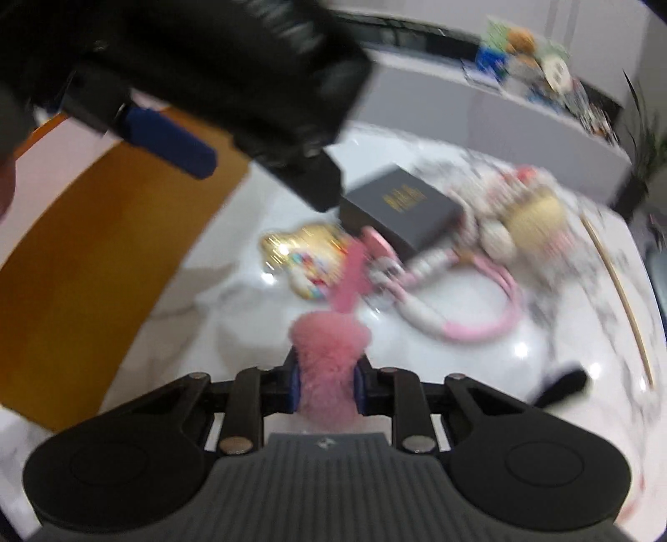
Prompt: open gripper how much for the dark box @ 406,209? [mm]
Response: 78 mm.

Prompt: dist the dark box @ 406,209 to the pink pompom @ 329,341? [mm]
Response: 153 mm.

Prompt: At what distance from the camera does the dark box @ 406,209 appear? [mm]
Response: 233 mm.

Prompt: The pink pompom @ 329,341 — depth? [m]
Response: 0.116 m.

